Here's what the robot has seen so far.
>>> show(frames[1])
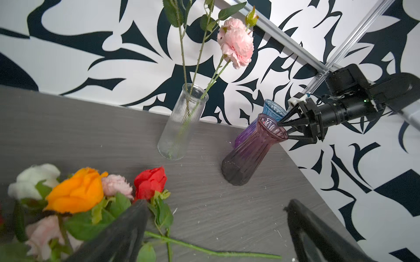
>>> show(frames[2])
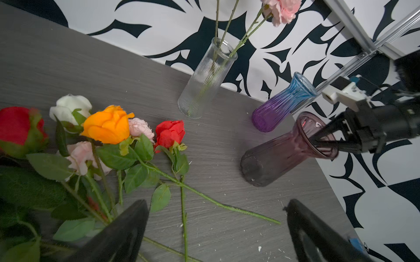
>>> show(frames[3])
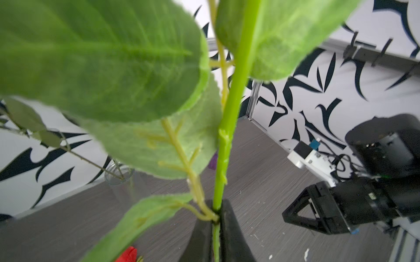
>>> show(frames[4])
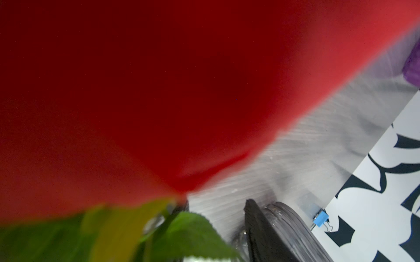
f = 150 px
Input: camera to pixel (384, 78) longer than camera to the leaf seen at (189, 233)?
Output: yes
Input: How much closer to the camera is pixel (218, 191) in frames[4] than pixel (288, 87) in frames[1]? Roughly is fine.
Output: 67 cm
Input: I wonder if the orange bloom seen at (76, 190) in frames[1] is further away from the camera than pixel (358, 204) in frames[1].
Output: no
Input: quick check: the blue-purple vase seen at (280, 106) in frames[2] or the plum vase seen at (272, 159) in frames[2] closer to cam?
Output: the plum vase
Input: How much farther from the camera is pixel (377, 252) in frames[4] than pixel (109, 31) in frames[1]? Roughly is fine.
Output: 12 cm
